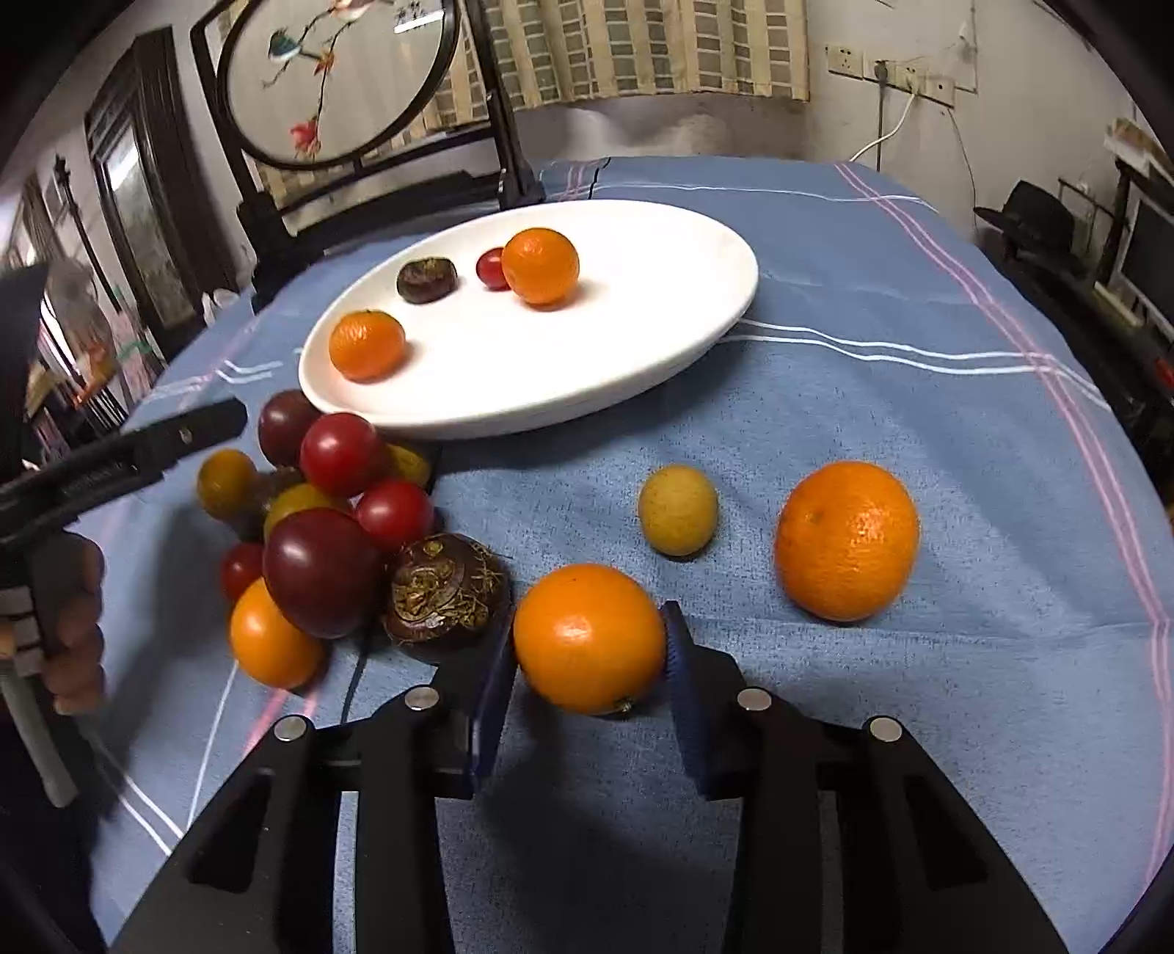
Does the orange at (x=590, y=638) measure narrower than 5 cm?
Yes.
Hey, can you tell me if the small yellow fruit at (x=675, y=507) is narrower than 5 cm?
Yes.
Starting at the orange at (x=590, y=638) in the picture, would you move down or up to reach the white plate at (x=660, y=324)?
Up.
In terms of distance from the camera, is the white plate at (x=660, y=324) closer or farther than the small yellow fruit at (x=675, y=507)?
Farther.
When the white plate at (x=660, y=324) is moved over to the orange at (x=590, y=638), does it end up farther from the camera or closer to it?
Closer.
